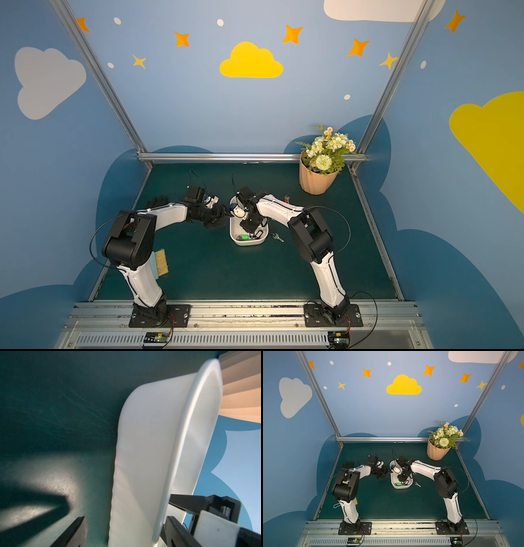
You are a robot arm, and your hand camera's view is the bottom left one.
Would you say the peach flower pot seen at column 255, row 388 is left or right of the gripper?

right

